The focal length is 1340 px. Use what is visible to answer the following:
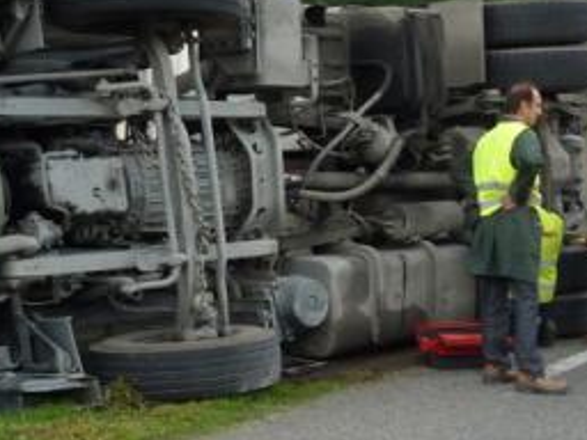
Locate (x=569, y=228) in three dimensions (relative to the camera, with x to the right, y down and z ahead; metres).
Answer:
(2.02, 0.06, 9.68)

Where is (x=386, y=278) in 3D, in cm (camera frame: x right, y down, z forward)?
(58, 36, 831)

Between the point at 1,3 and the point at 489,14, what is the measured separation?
3706mm

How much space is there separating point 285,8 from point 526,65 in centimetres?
209

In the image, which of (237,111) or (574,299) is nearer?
(237,111)

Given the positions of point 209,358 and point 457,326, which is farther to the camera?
point 457,326

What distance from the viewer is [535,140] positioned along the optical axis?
7237 mm

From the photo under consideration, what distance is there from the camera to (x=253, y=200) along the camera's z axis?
7.68m

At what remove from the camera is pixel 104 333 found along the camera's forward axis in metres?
7.42

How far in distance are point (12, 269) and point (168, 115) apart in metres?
1.14

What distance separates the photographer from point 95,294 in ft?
24.1

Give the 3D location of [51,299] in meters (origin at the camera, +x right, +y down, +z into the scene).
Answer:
(-1.25, 0.41, 7.09)

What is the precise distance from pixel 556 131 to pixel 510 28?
3.35ft

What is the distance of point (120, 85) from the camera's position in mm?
6960

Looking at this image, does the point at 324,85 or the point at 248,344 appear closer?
the point at 248,344

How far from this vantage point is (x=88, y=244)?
7.19m

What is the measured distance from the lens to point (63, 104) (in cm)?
692

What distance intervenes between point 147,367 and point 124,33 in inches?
68.6

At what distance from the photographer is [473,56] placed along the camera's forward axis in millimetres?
9179

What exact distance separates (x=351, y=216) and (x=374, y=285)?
0.71m

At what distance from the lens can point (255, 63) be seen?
7.76 meters
